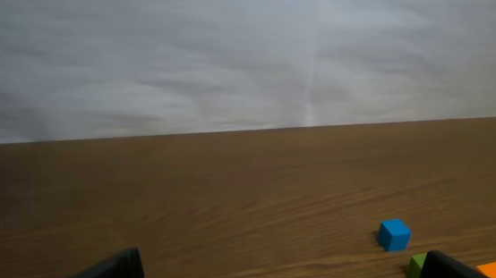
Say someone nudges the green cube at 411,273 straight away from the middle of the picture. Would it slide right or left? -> Right
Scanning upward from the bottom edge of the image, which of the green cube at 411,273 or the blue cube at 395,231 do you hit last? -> The blue cube
